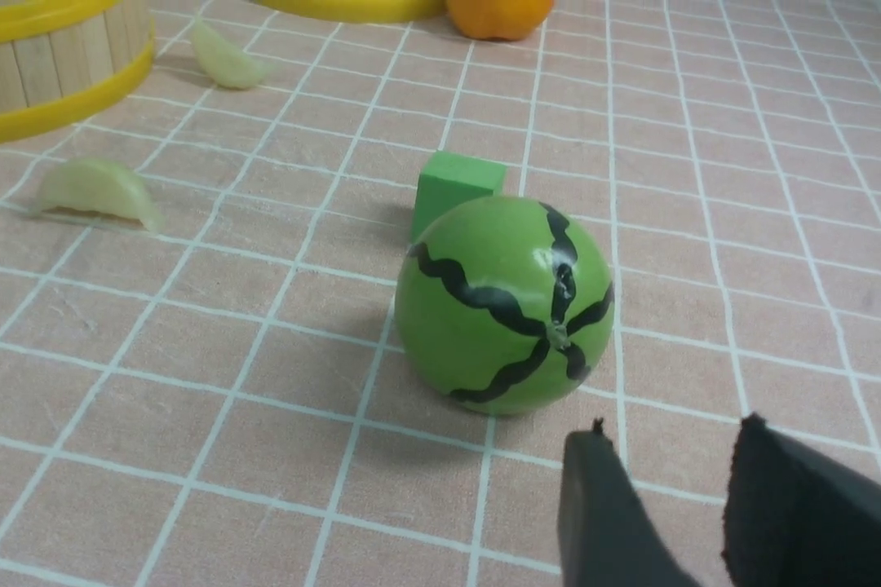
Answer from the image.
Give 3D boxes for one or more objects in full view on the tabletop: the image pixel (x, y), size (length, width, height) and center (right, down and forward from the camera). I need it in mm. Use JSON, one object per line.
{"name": "green toy watermelon", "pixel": [504, 305], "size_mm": [69, 46, 76], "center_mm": [19, 14, 257]}

